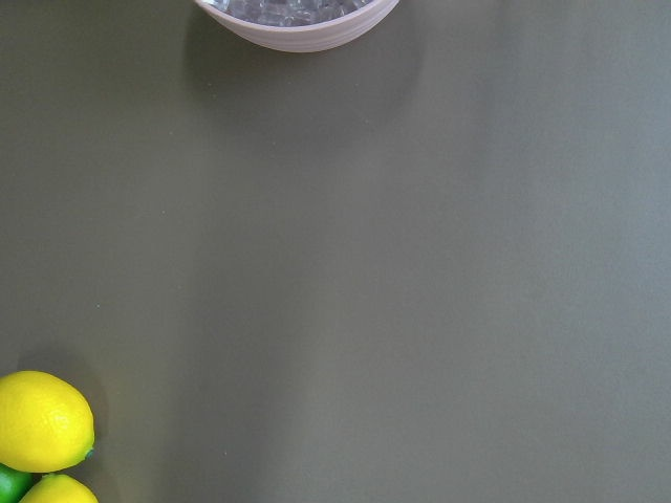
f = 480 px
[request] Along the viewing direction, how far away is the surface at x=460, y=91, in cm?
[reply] 39.5cm
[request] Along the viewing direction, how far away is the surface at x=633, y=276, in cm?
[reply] 37.0cm
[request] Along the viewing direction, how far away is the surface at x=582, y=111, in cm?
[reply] 38.6cm
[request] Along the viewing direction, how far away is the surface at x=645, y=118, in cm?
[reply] 38.2cm
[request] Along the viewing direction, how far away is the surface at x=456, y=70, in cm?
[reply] 39.7cm
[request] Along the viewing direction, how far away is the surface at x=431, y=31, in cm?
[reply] 40.2cm
